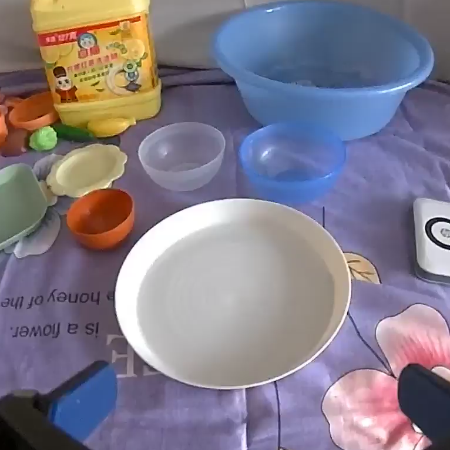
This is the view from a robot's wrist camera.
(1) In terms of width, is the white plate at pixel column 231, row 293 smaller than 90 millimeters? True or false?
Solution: false
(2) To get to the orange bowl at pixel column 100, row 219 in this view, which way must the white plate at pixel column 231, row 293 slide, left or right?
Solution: left
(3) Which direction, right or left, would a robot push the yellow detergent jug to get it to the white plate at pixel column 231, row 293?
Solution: right
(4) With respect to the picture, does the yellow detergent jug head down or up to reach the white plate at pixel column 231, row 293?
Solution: down
